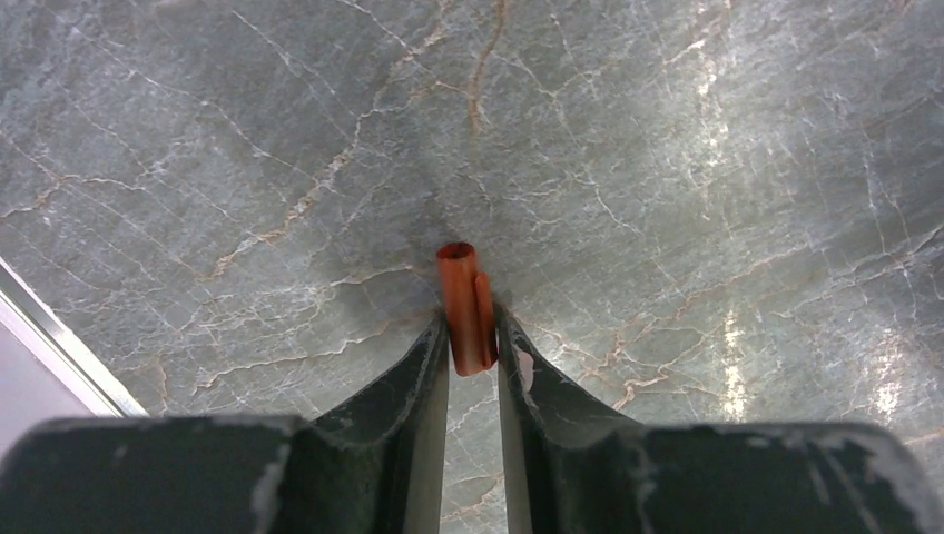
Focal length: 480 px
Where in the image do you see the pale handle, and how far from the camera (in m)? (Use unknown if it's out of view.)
unknown
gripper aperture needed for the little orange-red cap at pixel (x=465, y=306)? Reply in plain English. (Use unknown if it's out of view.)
A grasp on the little orange-red cap at pixel (x=465, y=306) requires a jaw opening of about 0.014 m.
